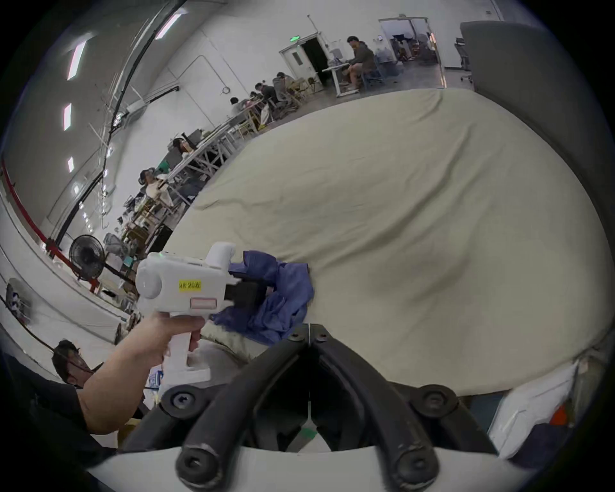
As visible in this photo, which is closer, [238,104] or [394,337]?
[394,337]

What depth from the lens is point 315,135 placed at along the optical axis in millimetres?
768

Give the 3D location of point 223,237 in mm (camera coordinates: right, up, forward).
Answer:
(-288, 31, 585)

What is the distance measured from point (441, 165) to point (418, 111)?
1.492 ft

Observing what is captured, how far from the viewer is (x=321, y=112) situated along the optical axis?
3.356 feet

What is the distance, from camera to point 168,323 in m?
0.182

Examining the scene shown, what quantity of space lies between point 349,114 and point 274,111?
423.8 cm

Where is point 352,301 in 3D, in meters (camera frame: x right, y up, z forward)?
(0.076, -0.092, 0.290)

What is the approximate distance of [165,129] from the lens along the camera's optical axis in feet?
21.804

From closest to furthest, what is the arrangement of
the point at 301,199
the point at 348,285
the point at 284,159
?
1. the point at 348,285
2. the point at 301,199
3. the point at 284,159

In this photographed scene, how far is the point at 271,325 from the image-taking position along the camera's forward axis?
1.029 ft

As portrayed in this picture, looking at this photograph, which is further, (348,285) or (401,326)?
(348,285)

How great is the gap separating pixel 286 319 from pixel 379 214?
277 millimetres

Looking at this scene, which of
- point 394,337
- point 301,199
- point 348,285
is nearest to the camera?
point 394,337

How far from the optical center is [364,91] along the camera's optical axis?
293.5cm

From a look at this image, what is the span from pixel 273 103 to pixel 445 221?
4.934m

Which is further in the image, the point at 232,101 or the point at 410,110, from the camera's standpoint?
the point at 232,101

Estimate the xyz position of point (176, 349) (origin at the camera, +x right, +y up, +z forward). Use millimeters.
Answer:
(-186, -147, 186)

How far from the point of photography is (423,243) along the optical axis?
28.1cm

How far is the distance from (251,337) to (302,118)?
1.357 meters

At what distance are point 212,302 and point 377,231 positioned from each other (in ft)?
1.018

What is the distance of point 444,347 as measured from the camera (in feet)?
0.608

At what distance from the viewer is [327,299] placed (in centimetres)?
31.2
